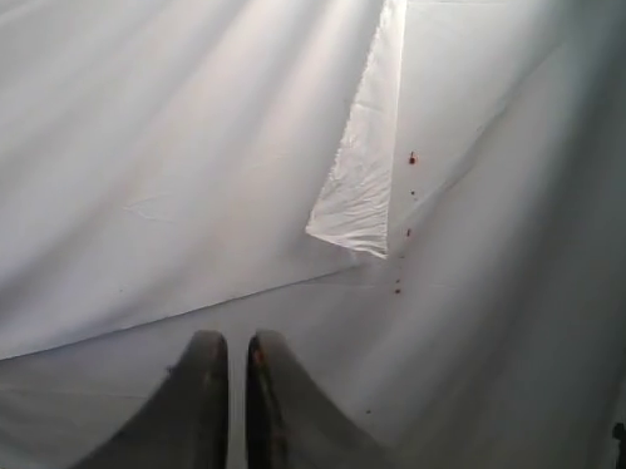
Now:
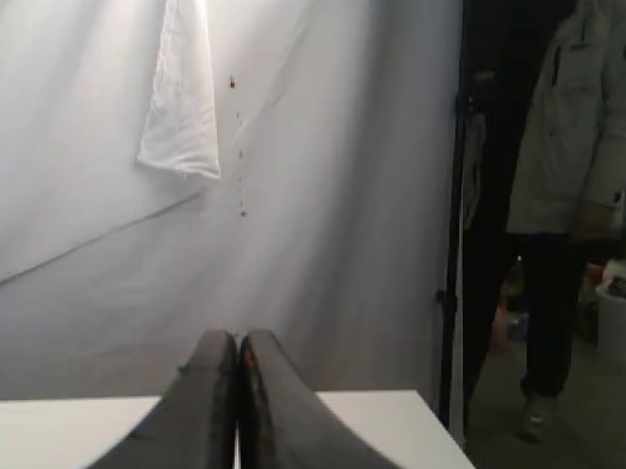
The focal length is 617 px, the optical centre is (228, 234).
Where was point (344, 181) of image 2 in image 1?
[524, 280]
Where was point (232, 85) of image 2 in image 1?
[412, 161]
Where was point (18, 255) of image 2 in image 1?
[172, 300]
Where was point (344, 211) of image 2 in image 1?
[518, 313]
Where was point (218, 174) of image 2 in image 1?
[385, 254]
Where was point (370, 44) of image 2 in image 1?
[583, 135]
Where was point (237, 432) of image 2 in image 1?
on the gripper
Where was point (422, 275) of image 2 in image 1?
[599, 399]
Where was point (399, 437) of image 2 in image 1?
out of view
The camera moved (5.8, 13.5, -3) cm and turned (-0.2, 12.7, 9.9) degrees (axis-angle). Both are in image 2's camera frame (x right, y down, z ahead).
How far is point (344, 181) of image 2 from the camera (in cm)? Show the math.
Same point in image 1: (524, 280)
Lens distortion: small
Without the rotation = (524, 280) rotated by (0.2, -12.7, -9.9) degrees = (373, 238)
Disparity in y = 238 - 181 = 57 px
Pixels from centre = 238 - 234 = 4 px
Depth = (focal length * move down - pixels from centre * move ahead) / disparity = (617 * 13.5 - 4 * (-3)) / 57 = (8329.5 - (-12)) / 57 = 8341.5 / 57 = 146.3 cm
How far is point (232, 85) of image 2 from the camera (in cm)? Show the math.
Same point in image 1: (412, 161)
Lens distortion: small
Without the rotation = (412, 161) rotated by (0.2, -12.7, -9.9) degrees = (256, 144)
Disparity in y = 144 - 85 = 59 px
Pixels from centre = 144 - 234 = -90 px
Depth = (focal length * move down - pixels from centre * move ahead) / disparity = (617 * 13.5 - (-90) * (-3)) / 59 = (8329.5 - 270) / 59 = 8059.5 / 59 = 136.6 cm
